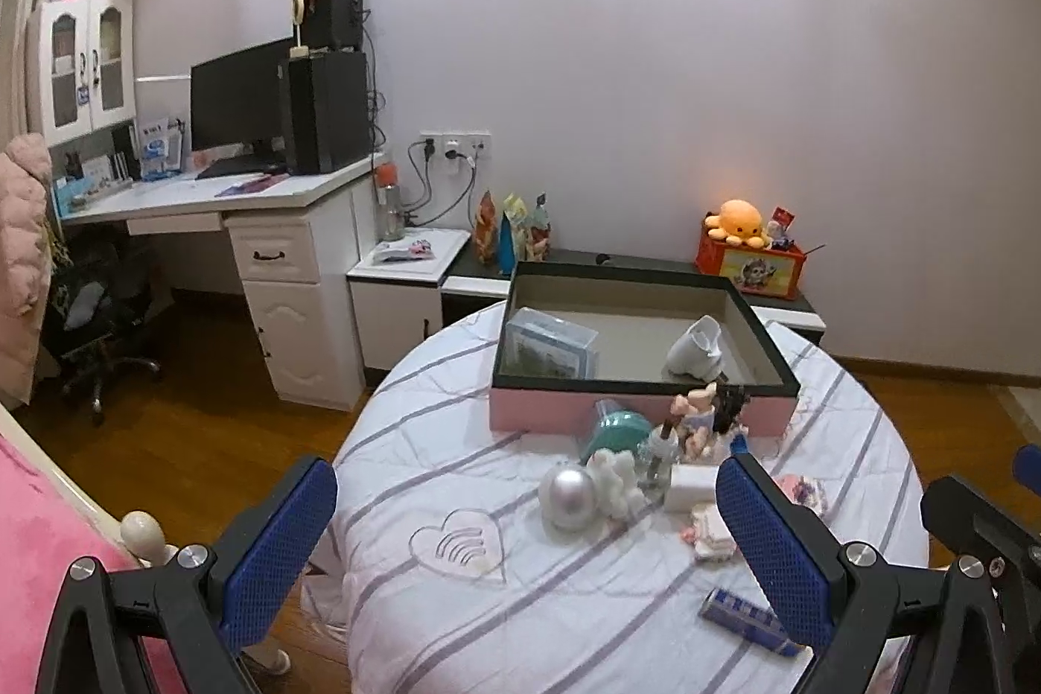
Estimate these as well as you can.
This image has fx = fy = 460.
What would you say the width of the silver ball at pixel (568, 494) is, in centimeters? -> 4.0
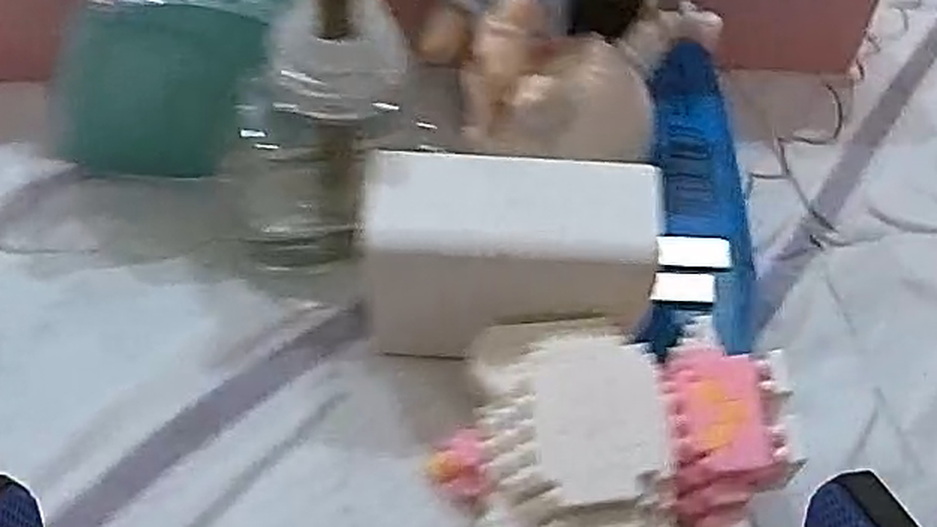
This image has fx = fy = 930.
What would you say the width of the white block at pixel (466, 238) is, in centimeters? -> 2.8
